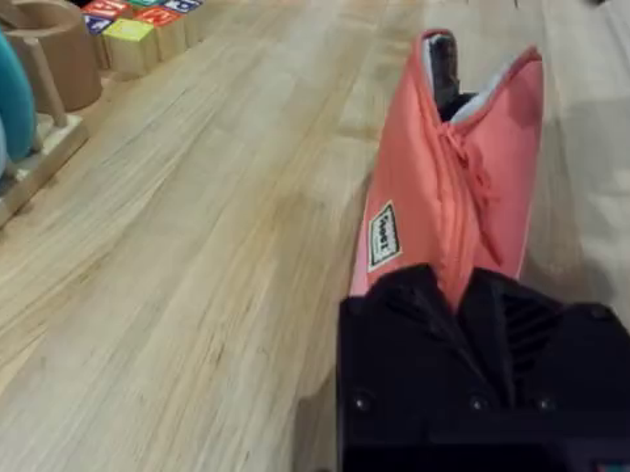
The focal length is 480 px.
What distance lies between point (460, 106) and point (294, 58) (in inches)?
9.38

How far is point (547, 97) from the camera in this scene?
43.8 cm

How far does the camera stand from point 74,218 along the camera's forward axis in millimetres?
284

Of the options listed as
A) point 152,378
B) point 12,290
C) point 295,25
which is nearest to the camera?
point 152,378

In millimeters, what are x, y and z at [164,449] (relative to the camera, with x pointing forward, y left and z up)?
(203, 63, -90)

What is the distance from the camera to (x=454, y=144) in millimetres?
220

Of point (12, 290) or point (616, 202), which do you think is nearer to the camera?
point (12, 290)

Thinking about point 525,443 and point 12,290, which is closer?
point 525,443

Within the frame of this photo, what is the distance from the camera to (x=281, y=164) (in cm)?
33.5

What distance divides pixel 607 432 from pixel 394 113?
18.8 cm

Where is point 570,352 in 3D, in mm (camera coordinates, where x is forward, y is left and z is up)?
(118, -64, -29)

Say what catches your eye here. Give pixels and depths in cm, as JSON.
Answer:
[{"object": "bag", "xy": [450, 171], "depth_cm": 21.1}]

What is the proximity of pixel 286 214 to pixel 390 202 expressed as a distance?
0.091 metres

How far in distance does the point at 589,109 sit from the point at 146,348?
0.423m

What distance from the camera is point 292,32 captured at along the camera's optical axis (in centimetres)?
47.3

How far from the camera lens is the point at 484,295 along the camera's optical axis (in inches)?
5.70

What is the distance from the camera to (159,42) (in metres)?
0.396

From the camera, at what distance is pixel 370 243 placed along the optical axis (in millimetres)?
238
